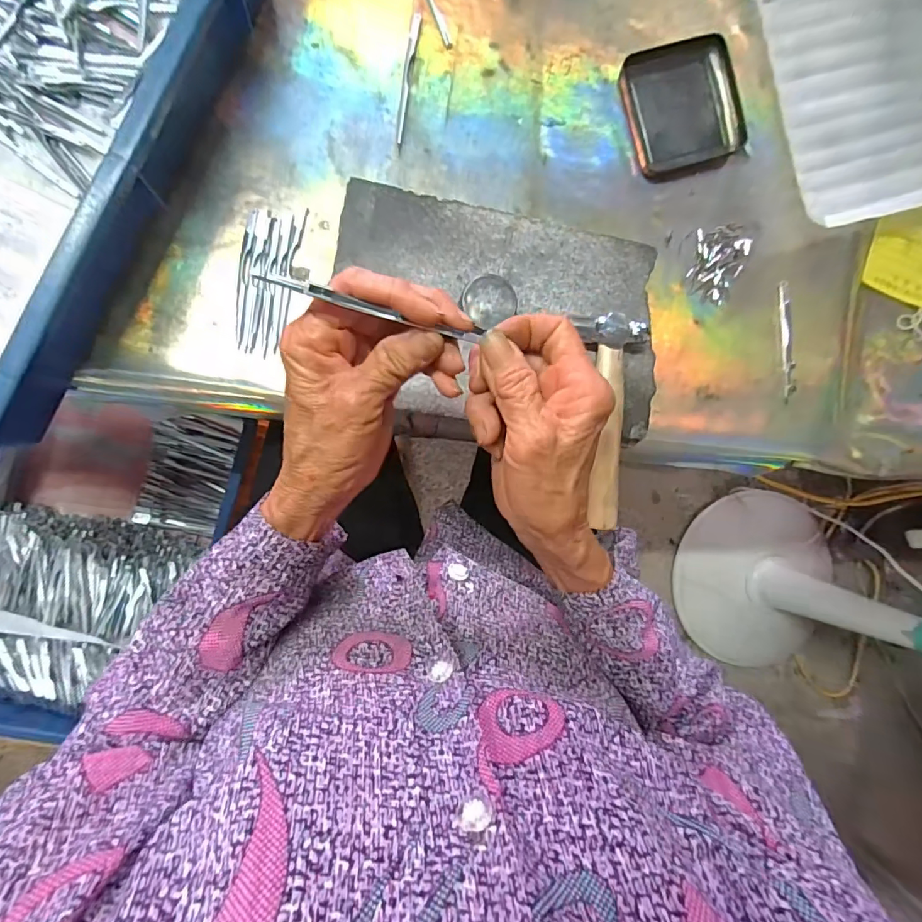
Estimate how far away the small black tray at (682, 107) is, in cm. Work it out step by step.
Edge pixels: (666, 44), (699, 170)
True size: about 11.3 cm
Apparent size = sqrt((699 - 666)^2 + (170 - 44)^2) = 130 px
Focal length: about 470 px
Depth = focal length * true size / apparent size = 470 * 11.3 / 130 = 40.9 cm
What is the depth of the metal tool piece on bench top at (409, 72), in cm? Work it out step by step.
Edge pixels: (418, 9), (395, 148)
True size: about 11.2 cm
Apparent size = sqrt((418 - 395)^2 + (148 - 9)^2) = 141 px
Depth = focal length * true size / apparent size = 470 * 11.2 / 141 = 37.3 cm
